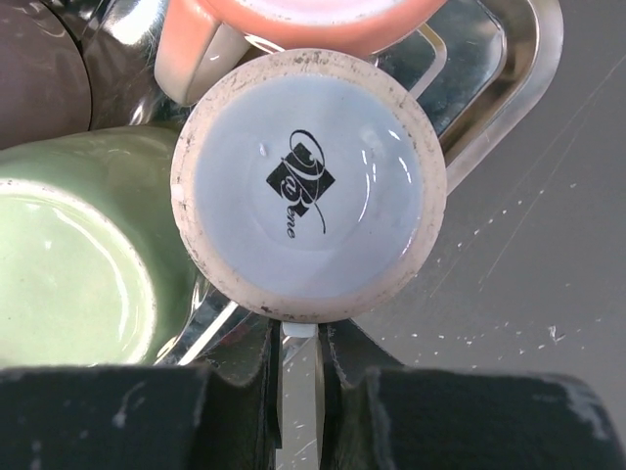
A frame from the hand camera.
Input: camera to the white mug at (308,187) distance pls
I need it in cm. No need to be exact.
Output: 10 centimetres
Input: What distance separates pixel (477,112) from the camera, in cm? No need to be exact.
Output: 18 centimetres
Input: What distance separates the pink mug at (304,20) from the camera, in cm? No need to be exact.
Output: 9 centimetres
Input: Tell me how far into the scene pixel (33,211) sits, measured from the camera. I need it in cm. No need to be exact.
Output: 10 centimetres
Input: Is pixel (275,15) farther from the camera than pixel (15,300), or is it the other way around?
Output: Pixel (15,300)
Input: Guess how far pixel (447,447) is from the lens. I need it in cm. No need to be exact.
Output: 3 centimetres
